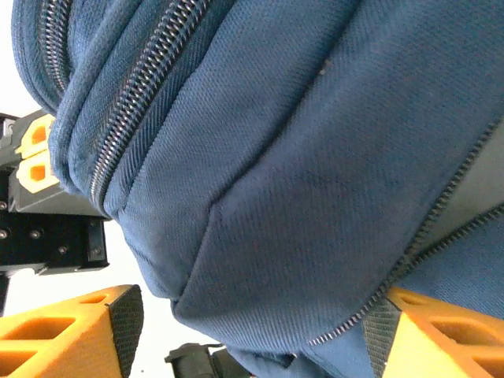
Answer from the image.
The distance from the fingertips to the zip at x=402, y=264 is 43 mm.
